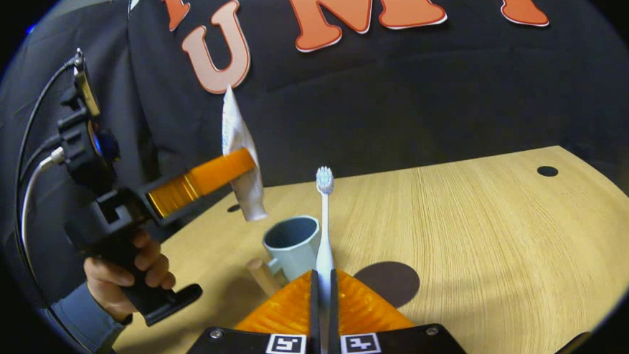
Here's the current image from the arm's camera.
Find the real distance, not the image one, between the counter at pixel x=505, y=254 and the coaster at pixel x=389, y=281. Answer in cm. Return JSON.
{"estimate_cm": 15.2}
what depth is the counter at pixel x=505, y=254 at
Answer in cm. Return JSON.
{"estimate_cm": 19.1}
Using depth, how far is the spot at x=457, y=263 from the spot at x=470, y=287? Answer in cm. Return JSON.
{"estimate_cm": 4.5}
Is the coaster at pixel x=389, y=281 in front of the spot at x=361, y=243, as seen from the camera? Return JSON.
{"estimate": true}
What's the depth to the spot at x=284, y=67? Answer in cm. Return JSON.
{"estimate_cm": 51.5}
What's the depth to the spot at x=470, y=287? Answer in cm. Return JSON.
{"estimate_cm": 17.7}
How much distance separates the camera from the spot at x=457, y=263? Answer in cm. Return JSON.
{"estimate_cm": 21.9}
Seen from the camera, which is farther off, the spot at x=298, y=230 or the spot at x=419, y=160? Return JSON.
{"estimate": "spot at x=419, y=160"}
